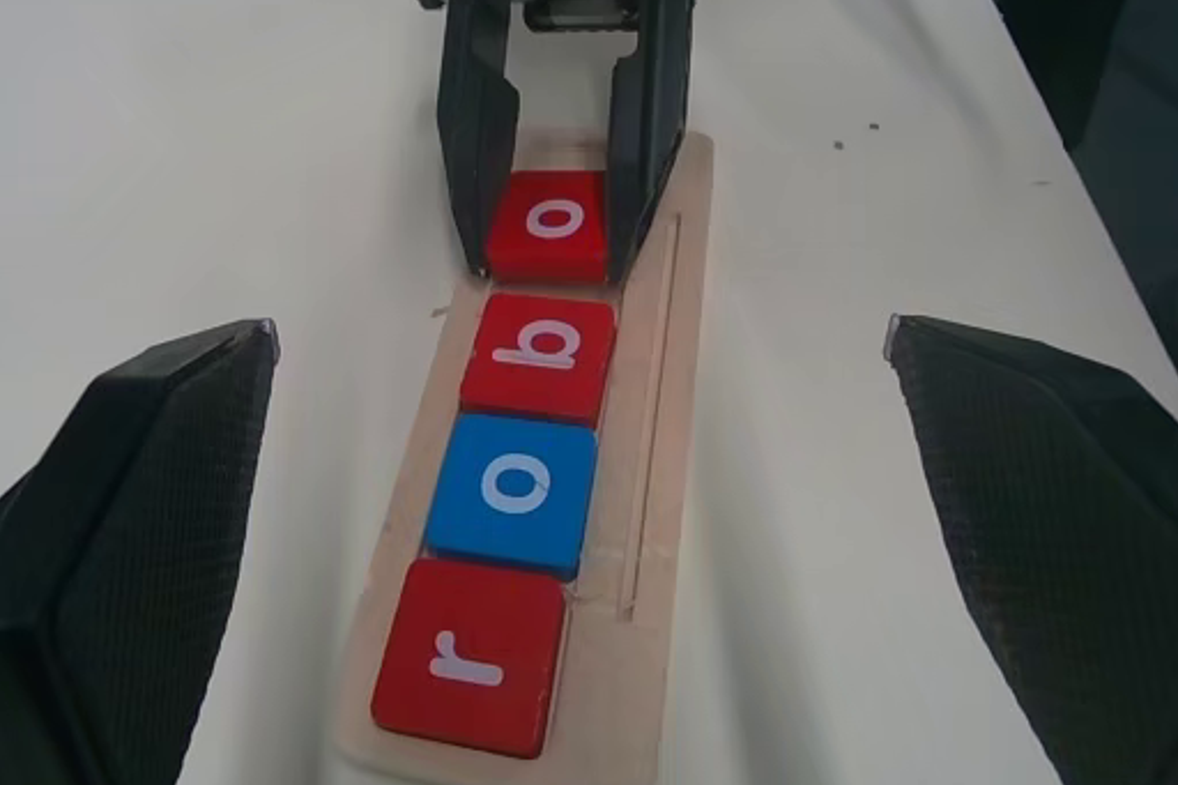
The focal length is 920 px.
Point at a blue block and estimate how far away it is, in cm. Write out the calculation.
Pixel: (514, 491)
Endpoints: (441, 477), (588, 506)
Apparent size = √((588 - 441)² + (506 - 477)²) = 150 px
Actual size ≈ 3.0 cm
Distance = focal length × actual size / apparent size = 920 × 3.0 / 150 = 18.4 cm
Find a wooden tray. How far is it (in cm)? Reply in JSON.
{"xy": [594, 767], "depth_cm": 15.2}
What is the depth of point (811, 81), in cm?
26.9
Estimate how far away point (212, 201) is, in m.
0.267
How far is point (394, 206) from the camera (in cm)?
25.4
